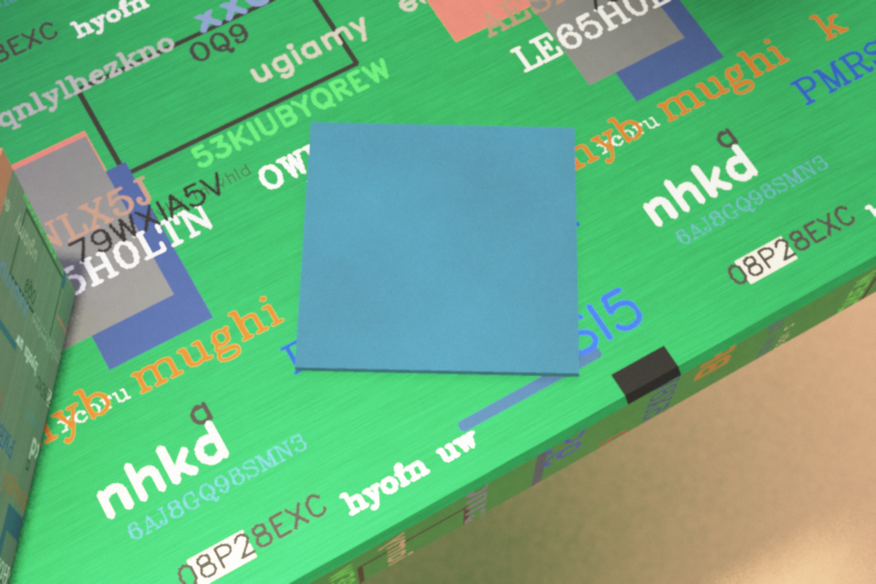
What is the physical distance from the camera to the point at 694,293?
394 mm

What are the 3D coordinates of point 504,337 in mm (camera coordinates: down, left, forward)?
(12, -17, 386)

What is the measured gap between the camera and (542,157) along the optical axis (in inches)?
16.07

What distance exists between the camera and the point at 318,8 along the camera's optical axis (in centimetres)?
43.1

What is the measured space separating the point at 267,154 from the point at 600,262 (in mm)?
96

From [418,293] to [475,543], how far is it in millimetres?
882

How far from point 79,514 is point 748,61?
8.66 inches

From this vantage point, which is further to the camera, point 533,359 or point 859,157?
point 859,157

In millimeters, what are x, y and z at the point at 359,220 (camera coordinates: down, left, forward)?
(-19, 21, 400)

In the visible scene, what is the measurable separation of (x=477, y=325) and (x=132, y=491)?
96 millimetres

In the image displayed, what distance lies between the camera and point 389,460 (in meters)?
0.375

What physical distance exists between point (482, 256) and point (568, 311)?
0.027 m

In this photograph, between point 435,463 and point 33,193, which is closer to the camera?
point 435,463

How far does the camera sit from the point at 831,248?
40.0cm

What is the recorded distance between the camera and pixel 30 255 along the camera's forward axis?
35.2 centimetres

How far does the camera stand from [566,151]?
0.409m

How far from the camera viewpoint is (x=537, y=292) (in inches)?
15.41

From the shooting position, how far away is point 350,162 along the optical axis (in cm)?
40.7

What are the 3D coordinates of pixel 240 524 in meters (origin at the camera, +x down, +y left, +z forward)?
(0.057, 0.048, 0.367)

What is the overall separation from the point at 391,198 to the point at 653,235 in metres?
0.071
